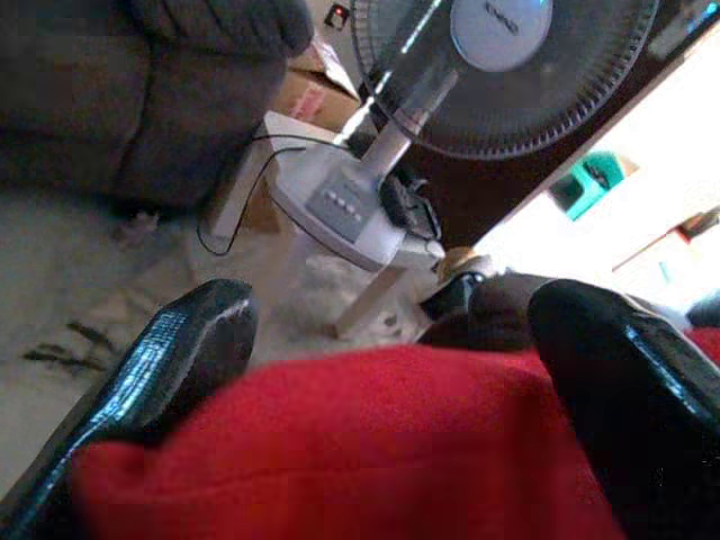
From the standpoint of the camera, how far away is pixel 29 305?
2.467 ft

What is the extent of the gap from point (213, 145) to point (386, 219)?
1.187ft

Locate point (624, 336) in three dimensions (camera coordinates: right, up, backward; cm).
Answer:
(4.1, -1.1, -7.1)

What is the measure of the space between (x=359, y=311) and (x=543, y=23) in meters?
0.687

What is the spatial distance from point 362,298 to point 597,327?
0.943 m

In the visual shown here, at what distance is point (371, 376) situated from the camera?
8.3 centimetres

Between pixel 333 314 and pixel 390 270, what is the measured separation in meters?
0.239

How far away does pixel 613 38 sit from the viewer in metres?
0.512

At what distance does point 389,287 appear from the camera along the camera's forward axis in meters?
0.952

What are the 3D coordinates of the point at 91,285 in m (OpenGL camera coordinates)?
(-0.498, -0.027, -0.821)

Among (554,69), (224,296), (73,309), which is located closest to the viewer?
(224,296)

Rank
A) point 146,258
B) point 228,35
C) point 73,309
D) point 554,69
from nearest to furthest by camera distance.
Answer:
point 554,69
point 228,35
point 73,309
point 146,258

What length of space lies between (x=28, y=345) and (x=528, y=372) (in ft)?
2.784

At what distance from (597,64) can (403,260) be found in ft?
1.507

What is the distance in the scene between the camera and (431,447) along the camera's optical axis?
0.254 ft

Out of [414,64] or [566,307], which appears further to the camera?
[414,64]

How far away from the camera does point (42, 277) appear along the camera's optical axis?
785mm

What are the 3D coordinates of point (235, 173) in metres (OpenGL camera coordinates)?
(-0.259, 0.195, -0.912)

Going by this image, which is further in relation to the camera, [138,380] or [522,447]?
[522,447]

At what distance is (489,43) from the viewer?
0.480 meters

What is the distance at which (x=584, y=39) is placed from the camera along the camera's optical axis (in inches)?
20.15

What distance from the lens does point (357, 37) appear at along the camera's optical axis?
0.563 metres
